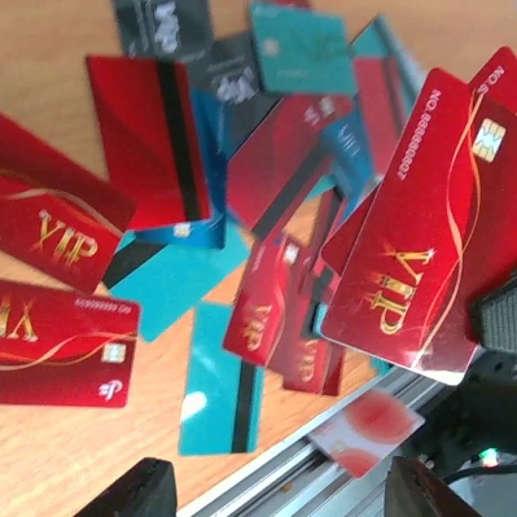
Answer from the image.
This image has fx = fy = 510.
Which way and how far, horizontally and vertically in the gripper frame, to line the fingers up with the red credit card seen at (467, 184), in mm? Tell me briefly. Go 56 millimetres to the right and 38 millimetres up.
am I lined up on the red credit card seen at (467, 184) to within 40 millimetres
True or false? false
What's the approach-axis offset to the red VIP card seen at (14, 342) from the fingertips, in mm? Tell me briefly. 118 millimetres more.
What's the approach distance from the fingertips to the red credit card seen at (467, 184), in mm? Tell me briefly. Roughly 85 millimetres.
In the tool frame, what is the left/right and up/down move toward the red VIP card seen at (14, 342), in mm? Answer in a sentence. The gripper should go 117 millimetres to the left and 38 millimetres down.
